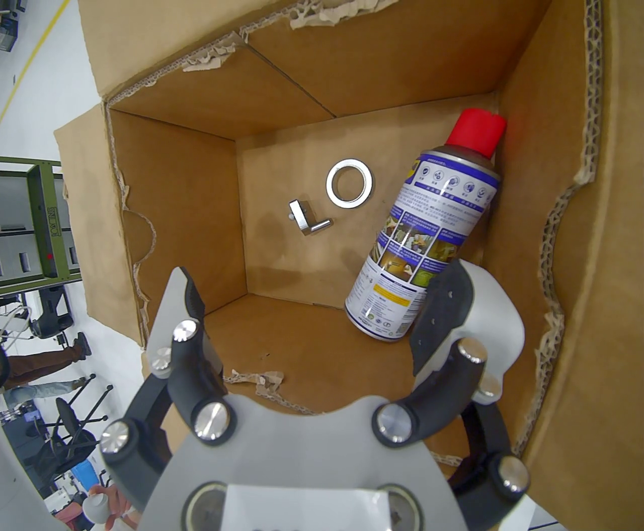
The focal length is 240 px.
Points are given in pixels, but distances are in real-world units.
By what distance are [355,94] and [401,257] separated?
0.464 feet

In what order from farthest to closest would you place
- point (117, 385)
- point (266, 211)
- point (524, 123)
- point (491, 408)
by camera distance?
point (117, 385), point (266, 211), point (524, 123), point (491, 408)

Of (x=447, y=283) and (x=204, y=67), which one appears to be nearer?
(x=447, y=283)

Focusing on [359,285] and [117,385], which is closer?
[359,285]

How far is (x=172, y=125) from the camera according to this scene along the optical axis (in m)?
0.23

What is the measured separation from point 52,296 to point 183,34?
3.38m

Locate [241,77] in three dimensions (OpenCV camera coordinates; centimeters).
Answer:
(-5.1, -12.5, 16.3)

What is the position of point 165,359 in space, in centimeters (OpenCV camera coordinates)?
(-4.9, 3.4, 7.7)

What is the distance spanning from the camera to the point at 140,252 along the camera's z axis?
0.22 metres

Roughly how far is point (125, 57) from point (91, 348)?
3.02 meters

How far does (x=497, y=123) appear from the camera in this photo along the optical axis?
16.0 cm

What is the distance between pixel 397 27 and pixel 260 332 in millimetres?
261

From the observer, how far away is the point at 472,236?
217 mm

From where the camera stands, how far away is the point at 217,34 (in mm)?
123

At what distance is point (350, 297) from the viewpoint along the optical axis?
23.4 centimetres

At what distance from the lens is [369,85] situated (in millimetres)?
182

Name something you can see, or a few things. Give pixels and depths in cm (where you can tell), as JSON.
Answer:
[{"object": "metal ring", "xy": [349, 182]}, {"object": "small metal bracket", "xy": [301, 218], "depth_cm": 26.9}, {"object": "red cap", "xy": [476, 133], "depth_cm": 16.5}]

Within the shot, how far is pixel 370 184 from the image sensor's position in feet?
0.80
